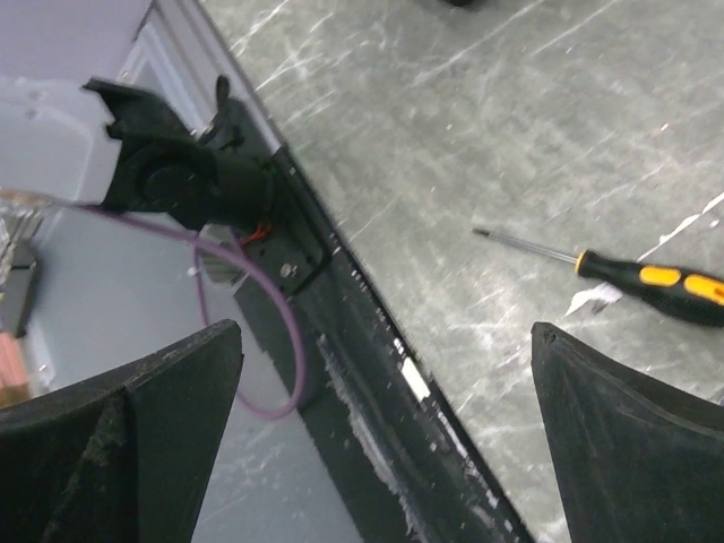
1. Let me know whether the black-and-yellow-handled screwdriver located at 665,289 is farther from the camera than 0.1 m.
yes
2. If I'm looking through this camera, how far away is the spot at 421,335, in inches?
13.8 in, roughly.
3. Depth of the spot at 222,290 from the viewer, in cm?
Somewhere near 48.2 cm.
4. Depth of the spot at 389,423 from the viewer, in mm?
Roughly 364 mm from the viewpoint.
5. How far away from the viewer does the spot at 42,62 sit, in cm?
57.6 cm or so.
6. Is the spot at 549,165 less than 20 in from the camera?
yes
